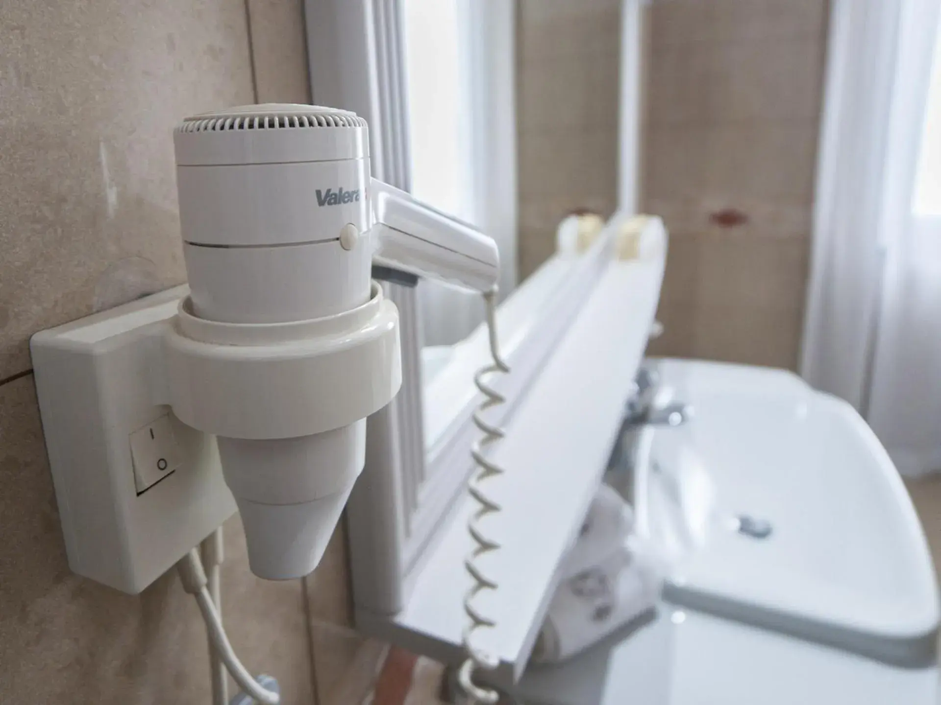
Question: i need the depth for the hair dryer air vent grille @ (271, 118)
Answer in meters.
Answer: 0.375 meters

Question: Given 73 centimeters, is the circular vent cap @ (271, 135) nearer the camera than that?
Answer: yes

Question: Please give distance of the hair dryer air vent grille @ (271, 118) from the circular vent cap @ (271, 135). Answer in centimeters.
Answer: 0.9 centimeters

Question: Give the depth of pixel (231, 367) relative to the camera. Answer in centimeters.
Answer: 38.8 centimeters

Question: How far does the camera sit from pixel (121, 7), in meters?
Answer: 0.424 meters

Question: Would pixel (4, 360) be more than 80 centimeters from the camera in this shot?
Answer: no

